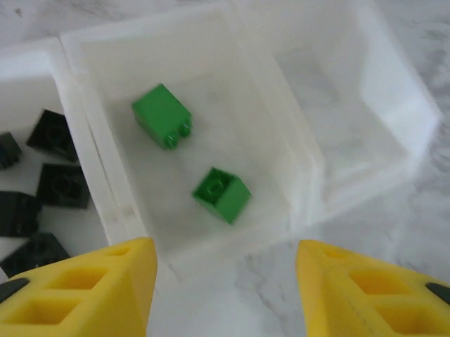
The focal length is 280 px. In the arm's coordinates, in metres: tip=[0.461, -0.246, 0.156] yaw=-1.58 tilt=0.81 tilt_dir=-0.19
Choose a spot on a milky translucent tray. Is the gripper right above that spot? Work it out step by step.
Milky translucent tray: pixel (308, 168)
Spot straight below the gripper: (200, 248)
Error right in the image ~ 0.066 m
Error up in the image ~ 0.052 m
Image right, in the arm's axes = (cos(yaw), sin(yaw)) = (cos(-1.58), sin(-1.58)) = (-0.009, -1.000)
Image up, in the arm's axes = (-sin(yaw), cos(yaw)) = (1.000, -0.009)
Move = error right * image right + error up * image up = 0.066 * (-0.009, -1.000) + 0.052 * (1.000, -0.009) = (0.051, -0.066) m
Target = tip + move = (0.461, -0.246) + (0.051, -0.066) = (0.512, -0.312) m
Length of the move = sqrt(0.051**2 + (-0.066)**2) = 0.083 m
Lined up (within 0.02 m)? 0.083 >= 0.02, so no
